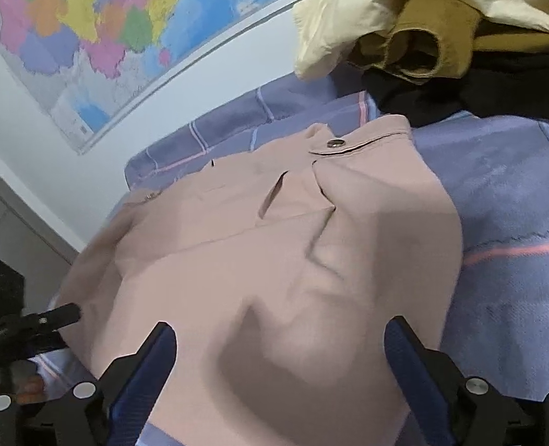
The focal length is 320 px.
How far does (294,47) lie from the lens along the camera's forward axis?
0.39 metres

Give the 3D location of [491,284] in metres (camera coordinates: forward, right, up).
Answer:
(0.128, 0.106, -0.028)

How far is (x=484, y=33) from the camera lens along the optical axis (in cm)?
19.0

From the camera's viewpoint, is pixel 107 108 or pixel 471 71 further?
pixel 107 108

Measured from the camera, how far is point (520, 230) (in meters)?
0.13

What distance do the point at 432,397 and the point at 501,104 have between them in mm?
239

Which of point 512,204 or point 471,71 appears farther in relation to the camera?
point 471,71

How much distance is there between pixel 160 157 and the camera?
628 mm

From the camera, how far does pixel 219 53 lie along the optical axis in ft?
1.47

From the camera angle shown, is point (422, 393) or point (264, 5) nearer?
point (422, 393)

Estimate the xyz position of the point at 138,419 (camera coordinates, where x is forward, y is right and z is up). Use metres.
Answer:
(0.072, -0.039, -0.054)

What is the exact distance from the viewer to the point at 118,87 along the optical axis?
1.872ft

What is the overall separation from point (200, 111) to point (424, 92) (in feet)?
1.31

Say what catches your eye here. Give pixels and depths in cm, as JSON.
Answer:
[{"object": "wall map", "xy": [130, 1], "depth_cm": 41.4}]

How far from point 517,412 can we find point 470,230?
0.12m

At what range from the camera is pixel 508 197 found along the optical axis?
151 mm

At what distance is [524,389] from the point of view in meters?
0.09

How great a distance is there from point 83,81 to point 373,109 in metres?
0.63
